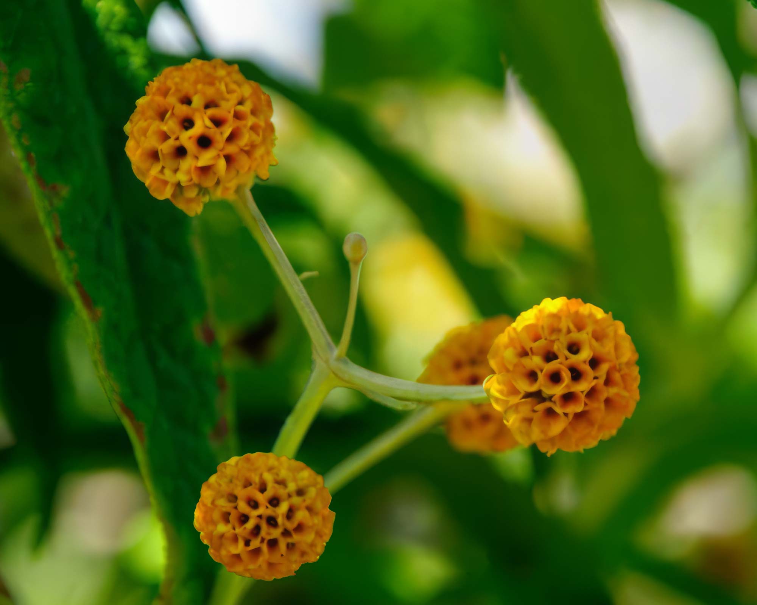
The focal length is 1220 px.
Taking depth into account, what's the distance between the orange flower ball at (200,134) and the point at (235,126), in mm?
4 mm

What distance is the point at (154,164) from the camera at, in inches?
5.7 in

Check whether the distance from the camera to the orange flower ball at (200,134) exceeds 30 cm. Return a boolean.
False

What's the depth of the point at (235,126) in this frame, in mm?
146 mm

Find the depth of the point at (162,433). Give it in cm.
16.2 cm

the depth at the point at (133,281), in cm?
16.8 cm

